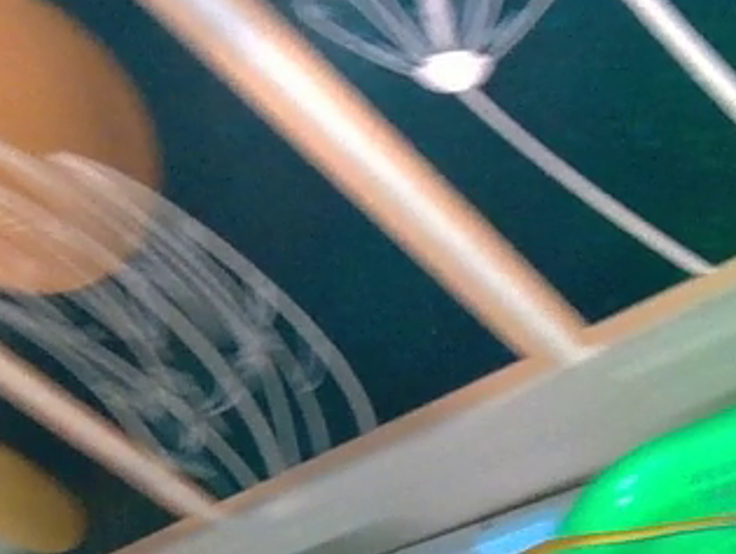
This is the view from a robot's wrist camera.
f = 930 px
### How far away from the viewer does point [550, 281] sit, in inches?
~19.5 inches

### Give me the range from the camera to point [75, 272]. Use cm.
~57.5 centimetres

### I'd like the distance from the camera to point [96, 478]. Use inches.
~28.8 inches

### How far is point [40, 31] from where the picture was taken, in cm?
~46.3 centimetres

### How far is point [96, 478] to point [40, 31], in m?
~0.396 metres

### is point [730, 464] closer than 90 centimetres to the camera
yep

